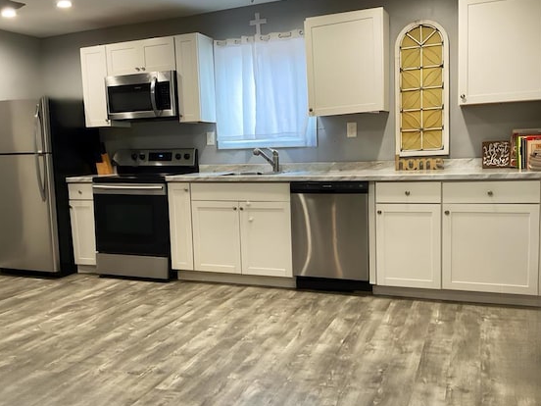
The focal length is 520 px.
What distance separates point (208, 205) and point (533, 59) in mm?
2523

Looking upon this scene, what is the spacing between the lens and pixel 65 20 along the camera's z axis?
4.77 m

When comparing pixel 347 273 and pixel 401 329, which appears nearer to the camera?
pixel 401 329

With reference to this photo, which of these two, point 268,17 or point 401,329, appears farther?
point 268,17

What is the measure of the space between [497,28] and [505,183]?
3.39 feet

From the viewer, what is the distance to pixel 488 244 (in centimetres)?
337

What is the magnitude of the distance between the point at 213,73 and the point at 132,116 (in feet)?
2.64

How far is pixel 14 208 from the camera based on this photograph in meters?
4.74

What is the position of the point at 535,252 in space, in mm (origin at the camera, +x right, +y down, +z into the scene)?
(1652, 309, 3265)

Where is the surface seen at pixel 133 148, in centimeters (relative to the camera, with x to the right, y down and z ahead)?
(-134, -53, 510)

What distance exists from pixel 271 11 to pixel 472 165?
6.76ft

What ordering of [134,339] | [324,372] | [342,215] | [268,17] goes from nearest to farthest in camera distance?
[324,372] → [134,339] → [342,215] → [268,17]

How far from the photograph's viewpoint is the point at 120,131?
5155mm

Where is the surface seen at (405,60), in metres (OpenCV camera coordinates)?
(1.02, -1.08, 4.00)

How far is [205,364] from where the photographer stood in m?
2.66

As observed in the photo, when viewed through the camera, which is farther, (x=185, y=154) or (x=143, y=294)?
(x=185, y=154)

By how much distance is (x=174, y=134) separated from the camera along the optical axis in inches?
193

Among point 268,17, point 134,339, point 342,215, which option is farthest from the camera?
point 268,17

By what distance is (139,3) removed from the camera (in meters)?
4.29

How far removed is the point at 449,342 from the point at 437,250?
0.81 m

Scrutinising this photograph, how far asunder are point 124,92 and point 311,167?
178 centimetres

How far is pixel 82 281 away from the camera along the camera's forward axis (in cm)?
451

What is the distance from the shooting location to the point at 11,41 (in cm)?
512
